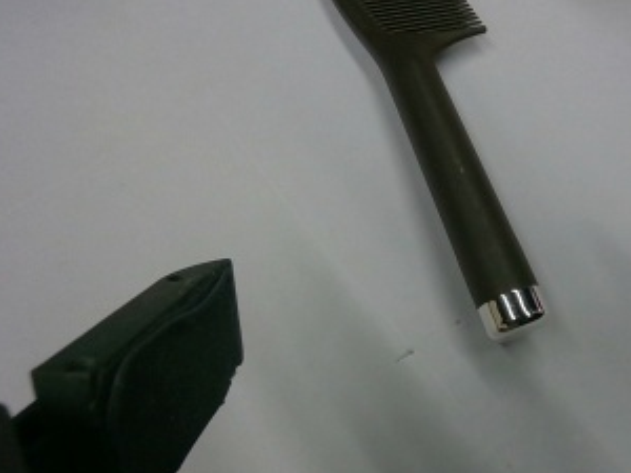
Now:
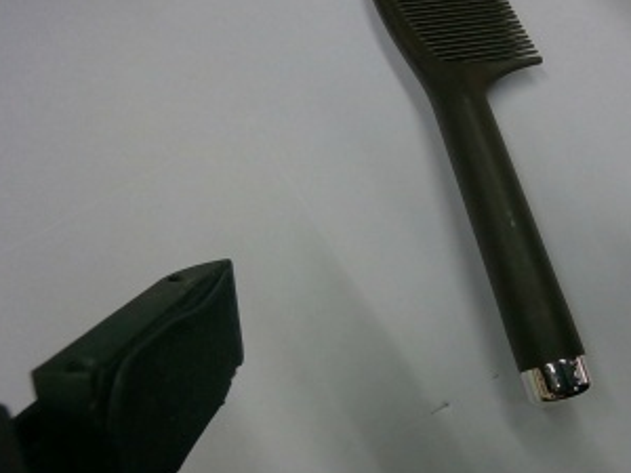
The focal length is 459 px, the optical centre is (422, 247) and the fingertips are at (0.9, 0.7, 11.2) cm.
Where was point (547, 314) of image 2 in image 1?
[499, 250]
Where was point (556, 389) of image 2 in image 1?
[511, 321]
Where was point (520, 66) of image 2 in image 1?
[467, 34]
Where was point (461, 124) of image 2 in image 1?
[410, 88]
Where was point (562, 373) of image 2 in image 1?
[516, 302]
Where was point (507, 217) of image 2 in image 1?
[457, 165]
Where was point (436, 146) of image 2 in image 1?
[391, 117]
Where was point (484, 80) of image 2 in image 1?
[432, 49]
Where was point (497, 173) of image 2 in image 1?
[446, 128]
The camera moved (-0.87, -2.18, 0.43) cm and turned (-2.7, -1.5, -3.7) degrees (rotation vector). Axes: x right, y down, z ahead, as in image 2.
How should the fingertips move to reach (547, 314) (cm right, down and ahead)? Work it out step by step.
In image 1: (499, 250)
Lens distortion: small
Corrected for the turn = (499, 250) rotated by (2.7, 1.5, 3.7) degrees = (512, 234)
Parallax in y = 234 - 314 = -80 px
Pixels from centre = 234 - 247 = -13 px
Depth = (focal length · move down - pixels from centre · move ahead) / parallax = (459 · (-2.18) - (-13) · 0.43) / (-80) = (-1000.62 - (-5.59)) / (-80) = -995.03 / (-80) = 12.4 cm
Right of the camera = (x - centre x) · depth / focal length = (547 - 422) · 12.4 / 459 = 3.4 cm
Down from the camera = (y - centre y) · depth / focal length = (314 - 247) · 12.4 / 459 = 1.8 cm
From the fingertips = (right, down, depth) - fingertips = (3.4, 1.8, 12.4) - (0.9, 0.7, 11.2) = (2.5, 1.1, 1.2) cm
Between the fingers? maybe
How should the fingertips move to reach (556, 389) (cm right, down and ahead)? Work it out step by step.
In image 1: (511, 321)
Lens distortion: small
Corrected for the turn = (511, 321) rotated by (2.7, 1.5, 3.7) degrees = (519, 305)
Parallax in y = 305 - 389 = -84 px
Pixels from centre = 305 - 247 = 58 px
Depth = (focal length · move down - pixels from centre · move ahead) / parallax = (459 · (-2.18) - 58 · 0.43) / (-84) = (-1000.62 - 24.94) / (-84) = -1025.56 / (-84) = 12.2 cm
Right of the camera = (x - centre x) · depth / focal length = (556 - 422) · 12.2 / 459 = 3.6 cm
Down from the camera = (y - centre y) · depth / focal length = (389 - 247) · 12.2 / 459 = 3.8 cm
From the fingertips = (right, down, depth) - fingertips = (3.6, 3.8, 12.2) - (0.9, 0.7, 11.2) = (2.7, 3.1, 1.0) cm
Between the fingers? no
